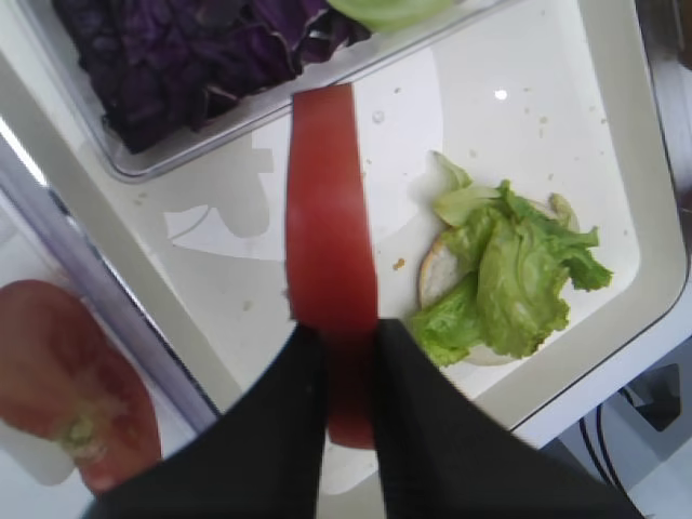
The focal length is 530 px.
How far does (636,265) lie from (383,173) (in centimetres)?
18.2

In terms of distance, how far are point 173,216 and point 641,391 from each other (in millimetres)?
571

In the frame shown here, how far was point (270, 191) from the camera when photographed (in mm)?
232

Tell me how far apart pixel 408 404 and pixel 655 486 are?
1.855ft

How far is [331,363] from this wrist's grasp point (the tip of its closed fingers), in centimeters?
1.3

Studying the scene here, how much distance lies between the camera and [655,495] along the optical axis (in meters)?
0.520

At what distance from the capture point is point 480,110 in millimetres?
257

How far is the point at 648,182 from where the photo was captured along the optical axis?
0.291 meters

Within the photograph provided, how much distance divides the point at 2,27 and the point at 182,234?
9.6 centimetres

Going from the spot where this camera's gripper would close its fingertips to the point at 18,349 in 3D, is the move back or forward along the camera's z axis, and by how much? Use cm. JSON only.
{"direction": "forward", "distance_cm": 4.6}

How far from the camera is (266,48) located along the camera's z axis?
0.653ft

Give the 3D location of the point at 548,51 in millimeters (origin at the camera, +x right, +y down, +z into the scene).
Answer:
(99, -89, 262)

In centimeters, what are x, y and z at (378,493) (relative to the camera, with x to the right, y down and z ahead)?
(1.7, 14.1, 29.1)

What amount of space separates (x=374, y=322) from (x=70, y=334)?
5.30 inches

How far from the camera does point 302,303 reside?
0.104m

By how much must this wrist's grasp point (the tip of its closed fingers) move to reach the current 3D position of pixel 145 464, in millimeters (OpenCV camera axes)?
(-74, 55, 72)

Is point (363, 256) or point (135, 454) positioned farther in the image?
point (135, 454)

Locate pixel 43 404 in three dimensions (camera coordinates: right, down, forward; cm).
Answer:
(-9.4, 5.3, 16.5)

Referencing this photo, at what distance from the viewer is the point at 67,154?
198 mm

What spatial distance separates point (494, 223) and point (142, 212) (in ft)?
0.501

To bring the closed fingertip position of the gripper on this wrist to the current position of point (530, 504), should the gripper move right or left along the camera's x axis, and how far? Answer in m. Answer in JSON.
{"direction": "right", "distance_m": 0.017}

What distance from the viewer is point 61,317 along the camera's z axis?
190 mm

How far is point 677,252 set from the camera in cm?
30.3

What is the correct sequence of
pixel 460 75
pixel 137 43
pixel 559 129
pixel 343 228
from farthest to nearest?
1. pixel 559 129
2. pixel 460 75
3. pixel 137 43
4. pixel 343 228

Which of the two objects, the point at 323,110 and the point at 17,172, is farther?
the point at 17,172

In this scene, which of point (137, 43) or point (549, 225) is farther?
point (549, 225)

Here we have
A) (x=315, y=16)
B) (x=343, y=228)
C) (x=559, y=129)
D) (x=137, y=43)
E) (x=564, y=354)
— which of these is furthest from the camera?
(x=564, y=354)
